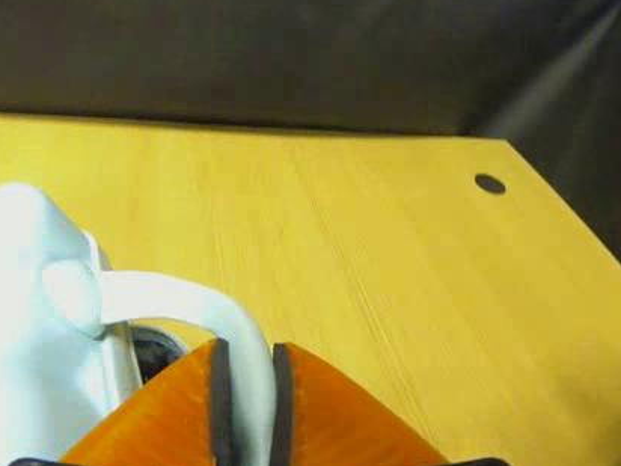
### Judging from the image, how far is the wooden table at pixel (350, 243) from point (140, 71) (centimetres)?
36.9 centimetres

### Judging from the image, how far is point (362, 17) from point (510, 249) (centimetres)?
40.4 centimetres

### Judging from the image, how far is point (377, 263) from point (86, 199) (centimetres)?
33.3 centimetres

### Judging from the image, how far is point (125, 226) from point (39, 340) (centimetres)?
36.3 centimetres

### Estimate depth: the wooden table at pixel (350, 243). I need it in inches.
21.6 inches

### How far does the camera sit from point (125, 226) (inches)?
19.0 inches

